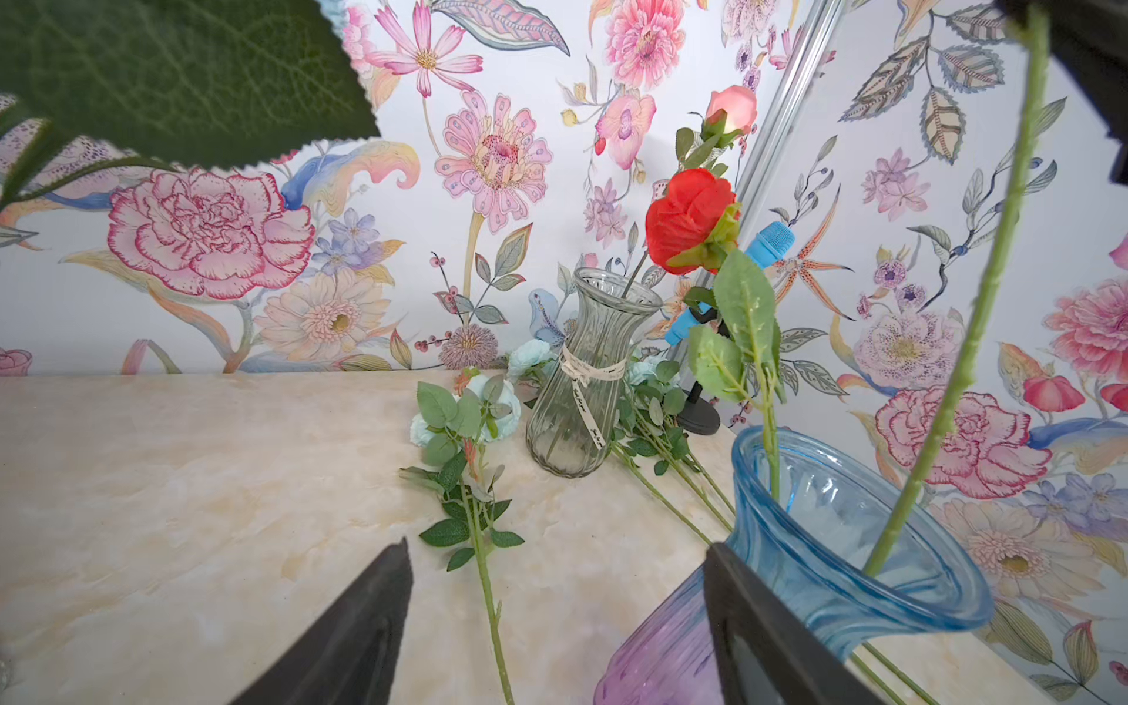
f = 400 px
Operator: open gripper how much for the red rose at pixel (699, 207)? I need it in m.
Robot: About 0.065 metres, judging by the image.
